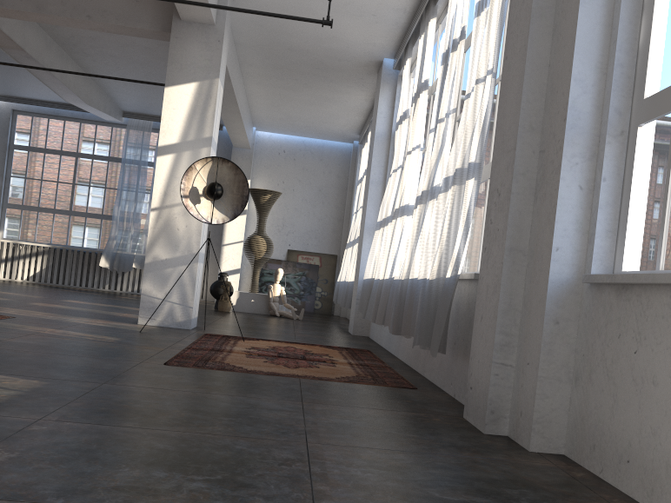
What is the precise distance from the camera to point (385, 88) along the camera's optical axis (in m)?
11.2

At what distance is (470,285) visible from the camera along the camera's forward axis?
5164mm

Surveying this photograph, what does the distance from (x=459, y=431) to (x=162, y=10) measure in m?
6.87

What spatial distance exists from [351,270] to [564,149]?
961 cm

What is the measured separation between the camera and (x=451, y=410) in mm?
4639

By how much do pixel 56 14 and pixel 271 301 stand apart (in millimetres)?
6526

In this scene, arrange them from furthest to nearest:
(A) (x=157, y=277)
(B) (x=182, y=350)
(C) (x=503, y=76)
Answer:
(A) (x=157, y=277), (B) (x=182, y=350), (C) (x=503, y=76)

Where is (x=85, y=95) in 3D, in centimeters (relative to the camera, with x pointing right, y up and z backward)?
(-452, 282, -1440)

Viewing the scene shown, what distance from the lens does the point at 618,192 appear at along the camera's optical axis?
3.56 metres

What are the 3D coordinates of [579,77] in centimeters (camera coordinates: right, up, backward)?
(116, 83, -365)

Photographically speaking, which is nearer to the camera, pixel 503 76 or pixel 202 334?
pixel 503 76

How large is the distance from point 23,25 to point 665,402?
10666 millimetres

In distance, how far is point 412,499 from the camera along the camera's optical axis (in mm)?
2521

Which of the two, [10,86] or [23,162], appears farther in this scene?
[23,162]

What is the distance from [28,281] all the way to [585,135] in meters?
15.6

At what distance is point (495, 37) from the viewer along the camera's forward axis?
17.1 feet

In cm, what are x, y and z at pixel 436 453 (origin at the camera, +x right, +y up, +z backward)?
(44, -89, -332)

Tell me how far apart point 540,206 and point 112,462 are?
238 cm

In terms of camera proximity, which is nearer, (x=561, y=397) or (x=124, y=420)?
(x=124, y=420)

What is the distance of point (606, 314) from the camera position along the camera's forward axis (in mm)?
3303

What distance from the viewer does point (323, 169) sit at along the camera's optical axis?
17947 millimetres

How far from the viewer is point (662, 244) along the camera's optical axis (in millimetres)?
3090

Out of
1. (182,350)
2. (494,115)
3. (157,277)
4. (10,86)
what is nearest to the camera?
(494,115)
